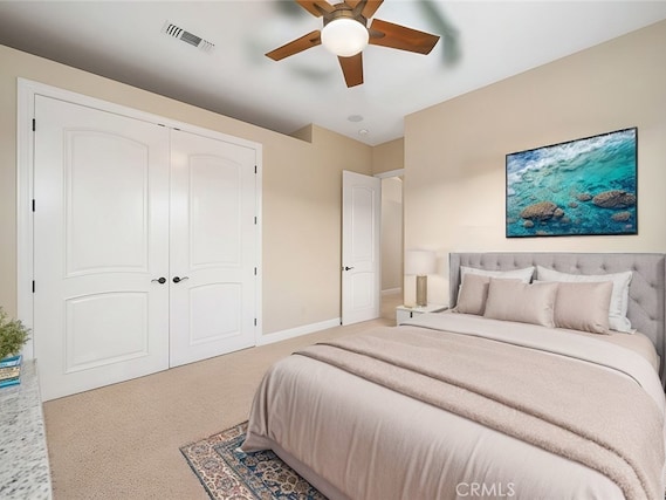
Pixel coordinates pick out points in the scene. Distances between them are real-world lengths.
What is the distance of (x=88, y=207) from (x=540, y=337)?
3.49 metres

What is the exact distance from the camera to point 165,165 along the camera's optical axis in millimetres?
3093

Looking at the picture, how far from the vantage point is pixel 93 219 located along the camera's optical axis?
106 inches

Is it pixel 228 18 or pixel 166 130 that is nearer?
pixel 228 18

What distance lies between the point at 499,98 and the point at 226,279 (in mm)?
3443

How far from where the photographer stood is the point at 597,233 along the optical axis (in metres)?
2.53

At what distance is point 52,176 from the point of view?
99.5 inches

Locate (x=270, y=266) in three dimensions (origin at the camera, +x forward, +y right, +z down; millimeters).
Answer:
(3933, -758, 202)

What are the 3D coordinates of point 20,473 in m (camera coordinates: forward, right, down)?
(0.98, -0.93, 0.66)

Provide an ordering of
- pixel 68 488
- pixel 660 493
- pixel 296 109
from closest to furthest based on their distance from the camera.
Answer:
1. pixel 660 493
2. pixel 68 488
3. pixel 296 109

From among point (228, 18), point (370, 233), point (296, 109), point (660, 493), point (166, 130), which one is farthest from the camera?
point (370, 233)

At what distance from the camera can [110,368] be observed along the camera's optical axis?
2.80 meters

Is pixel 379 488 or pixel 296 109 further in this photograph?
pixel 296 109

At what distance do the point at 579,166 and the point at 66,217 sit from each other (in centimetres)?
425

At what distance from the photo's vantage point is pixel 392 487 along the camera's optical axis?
43.4 inches

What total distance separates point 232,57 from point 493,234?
2.99 meters

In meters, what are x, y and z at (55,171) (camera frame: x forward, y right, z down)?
(2.54, -2.15, -0.61)

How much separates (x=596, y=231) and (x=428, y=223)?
160cm

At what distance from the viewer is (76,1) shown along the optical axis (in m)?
2.22

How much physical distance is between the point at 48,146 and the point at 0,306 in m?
1.22

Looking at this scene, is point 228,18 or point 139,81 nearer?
point 228,18

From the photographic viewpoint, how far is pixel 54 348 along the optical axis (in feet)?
8.38

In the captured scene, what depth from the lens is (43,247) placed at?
2499 millimetres
